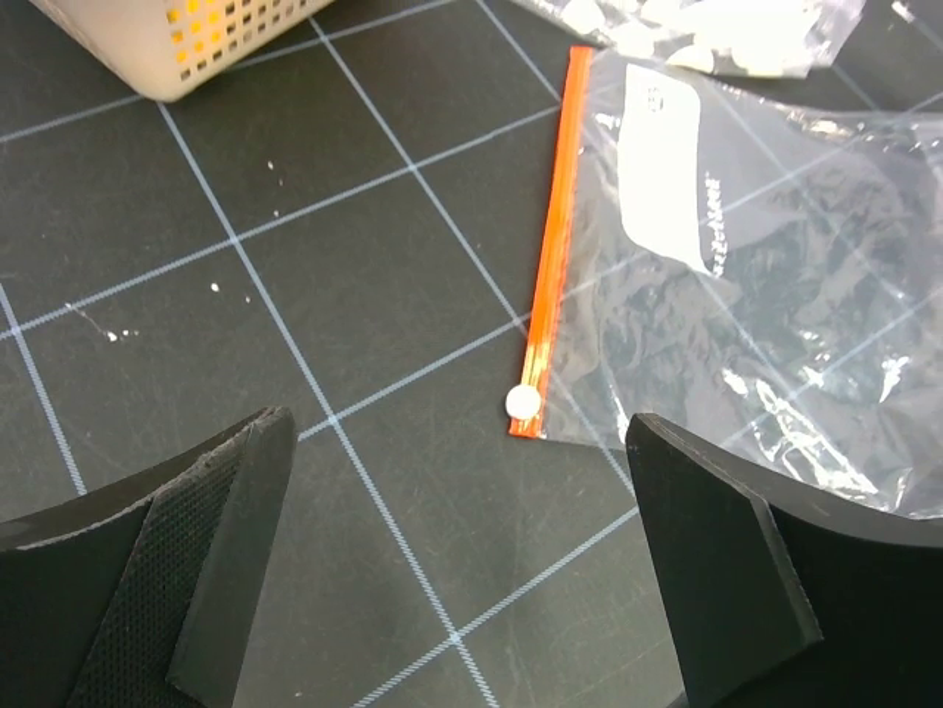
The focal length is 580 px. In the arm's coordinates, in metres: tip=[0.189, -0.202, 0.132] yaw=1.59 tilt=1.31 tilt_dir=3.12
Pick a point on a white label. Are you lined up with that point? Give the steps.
White label: pixel (663, 106)
Spot straight below the gripper: (427, 509)
Offset right in the picture ≈ 0.143 m
Offset up in the picture ≈ 0.251 m
Picture right, in the arm's axes = (cos(yaw), sin(yaw)) = (cos(1.59), sin(1.59)) = (-0.019, 1.000)
Picture up, in the arm's axes = (-sin(yaw), cos(yaw)) = (-1.000, -0.019)
Move = offset right × picture right + offset up × picture up = 0.143 × (-0.019, 1.000) + 0.251 × (-1.000, -0.019) = (-0.254, 0.138) m
Goal = tip + move = (0.189, -0.202) + (-0.254, 0.138) = (-0.065, -0.064) m
Distance to move = √((-0.254)² + 0.138²) = 0.289 m
Lined up (within 0.02 m)? 0.289 ≥ 0.02, so no
